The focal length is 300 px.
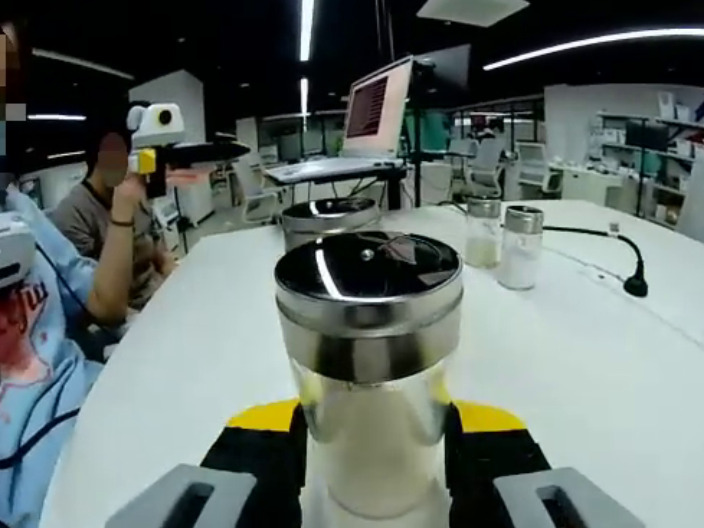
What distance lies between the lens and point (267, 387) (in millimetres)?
203

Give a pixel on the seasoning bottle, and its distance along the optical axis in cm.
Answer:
[369, 369], 7.0 cm

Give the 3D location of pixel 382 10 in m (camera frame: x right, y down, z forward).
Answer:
(0.063, -0.695, 0.615)

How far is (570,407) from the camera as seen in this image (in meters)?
0.144

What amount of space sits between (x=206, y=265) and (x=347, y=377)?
1.496 feet

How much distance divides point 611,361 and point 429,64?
2.016m

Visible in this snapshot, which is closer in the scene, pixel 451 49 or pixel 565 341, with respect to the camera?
pixel 565 341

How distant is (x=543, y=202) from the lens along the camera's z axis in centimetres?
78.4

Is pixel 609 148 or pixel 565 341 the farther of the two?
pixel 609 148

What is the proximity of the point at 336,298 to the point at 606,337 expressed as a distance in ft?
0.901

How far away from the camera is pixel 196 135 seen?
12.832ft

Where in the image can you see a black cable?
(637,285)

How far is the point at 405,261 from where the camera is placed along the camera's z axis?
0.082 meters

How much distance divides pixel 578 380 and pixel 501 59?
5154 millimetres

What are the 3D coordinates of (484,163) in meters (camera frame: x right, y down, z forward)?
(1.324, -1.032, 2.751)

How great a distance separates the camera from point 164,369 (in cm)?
22.0

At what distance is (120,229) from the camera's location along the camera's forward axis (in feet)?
1.211

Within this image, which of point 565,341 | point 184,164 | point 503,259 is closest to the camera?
point 565,341

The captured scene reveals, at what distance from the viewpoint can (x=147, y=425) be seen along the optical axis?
6.23 inches
